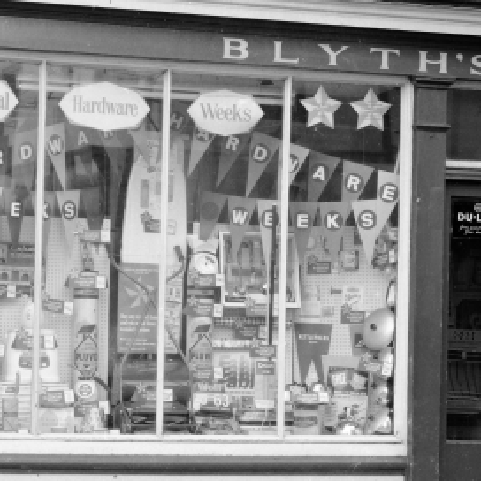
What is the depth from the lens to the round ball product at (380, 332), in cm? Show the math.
Edge pixels: (378, 308), (378, 352)
Real size across the line of sight ~ 27.8 cm
Size in pixels = 352 - 308 = 44 px
Focal length ~ 1410 px
Depth = focal length * real size / size in pixels = 1410 * 27.8 / 44 = 890.9 cm
